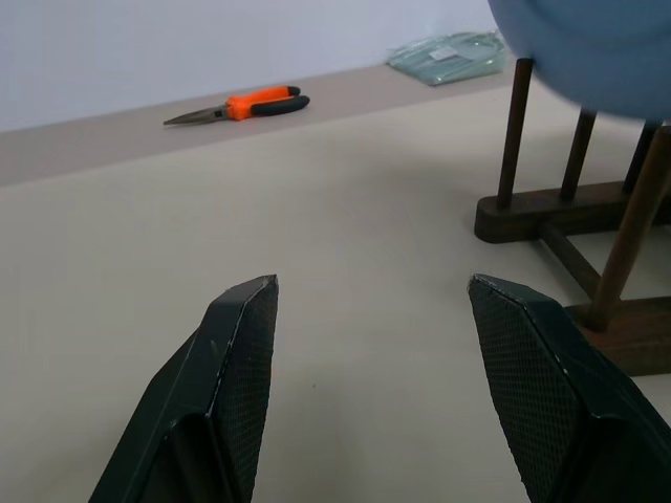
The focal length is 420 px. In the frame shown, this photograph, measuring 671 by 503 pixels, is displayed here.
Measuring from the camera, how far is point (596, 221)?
0.782 feet

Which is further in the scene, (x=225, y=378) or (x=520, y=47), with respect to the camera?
(x=520, y=47)

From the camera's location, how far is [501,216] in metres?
0.233

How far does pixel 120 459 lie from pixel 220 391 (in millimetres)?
15

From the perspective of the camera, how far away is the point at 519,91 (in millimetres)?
195

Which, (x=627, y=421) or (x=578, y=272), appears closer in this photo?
(x=627, y=421)

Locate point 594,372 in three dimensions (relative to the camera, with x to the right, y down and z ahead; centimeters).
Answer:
(4.0, 1.8, 6.3)

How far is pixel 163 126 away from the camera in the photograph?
1.597ft

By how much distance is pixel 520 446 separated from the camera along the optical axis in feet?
0.249

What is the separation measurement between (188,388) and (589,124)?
0.748 feet

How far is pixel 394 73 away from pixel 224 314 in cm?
58.6

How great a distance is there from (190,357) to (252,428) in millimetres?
18

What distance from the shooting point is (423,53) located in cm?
59.0

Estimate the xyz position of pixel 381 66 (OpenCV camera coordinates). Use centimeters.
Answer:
(6.9, -28.3, 62.9)

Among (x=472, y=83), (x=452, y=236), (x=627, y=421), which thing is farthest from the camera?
(x=472, y=83)

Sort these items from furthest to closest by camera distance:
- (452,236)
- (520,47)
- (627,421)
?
(452,236)
(520,47)
(627,421)

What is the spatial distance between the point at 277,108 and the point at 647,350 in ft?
1.388

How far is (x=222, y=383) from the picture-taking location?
63mm

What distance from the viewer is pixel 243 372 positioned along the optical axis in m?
0.071

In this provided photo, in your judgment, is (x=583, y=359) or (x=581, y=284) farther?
(x=581, y=284)

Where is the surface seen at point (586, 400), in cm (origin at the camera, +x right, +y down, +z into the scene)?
(3.6, 2.1, 5.9)

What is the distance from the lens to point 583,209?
9.22 inches
